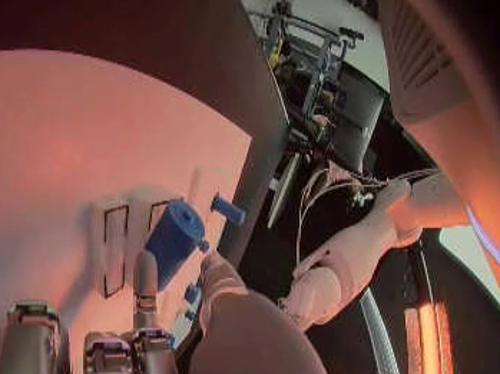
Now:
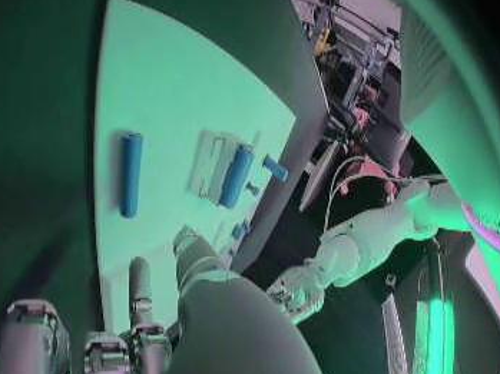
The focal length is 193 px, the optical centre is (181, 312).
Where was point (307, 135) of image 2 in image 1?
[265, 157]
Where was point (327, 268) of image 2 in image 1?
[305, 313]
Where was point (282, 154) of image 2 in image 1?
[237, 187]
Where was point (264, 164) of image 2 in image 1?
[213, 207]
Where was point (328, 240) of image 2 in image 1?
[303, 274]
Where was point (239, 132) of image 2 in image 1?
[163, 183]
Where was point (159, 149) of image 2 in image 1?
[12, 275]
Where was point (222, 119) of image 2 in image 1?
[124, 176]
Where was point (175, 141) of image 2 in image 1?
[37, 249]
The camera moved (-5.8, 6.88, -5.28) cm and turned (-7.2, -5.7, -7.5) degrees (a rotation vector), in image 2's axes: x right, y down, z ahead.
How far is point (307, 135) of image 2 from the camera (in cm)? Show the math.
Match in image 1: (265, 157)
Lens distortion: too large to triangulate
Depth by eye: about 37.4 cm
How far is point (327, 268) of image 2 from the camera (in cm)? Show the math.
Match in image 1: (305, 313)
Lens distortion: too large to triangulate
Depth by eye: about 33.1 cm
